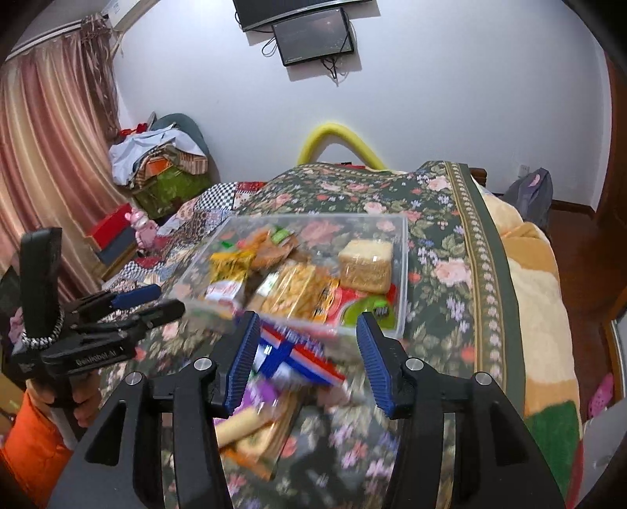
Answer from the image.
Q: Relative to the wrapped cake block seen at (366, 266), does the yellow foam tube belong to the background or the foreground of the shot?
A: the background
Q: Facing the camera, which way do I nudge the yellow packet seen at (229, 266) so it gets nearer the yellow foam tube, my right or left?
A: left
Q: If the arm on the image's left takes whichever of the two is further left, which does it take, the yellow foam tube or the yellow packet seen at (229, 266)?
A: the yellow packet
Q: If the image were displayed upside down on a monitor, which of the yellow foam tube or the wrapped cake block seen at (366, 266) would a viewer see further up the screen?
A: the wrapped cake block
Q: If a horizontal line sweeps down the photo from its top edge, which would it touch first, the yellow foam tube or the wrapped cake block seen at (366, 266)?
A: the yellow foam tube
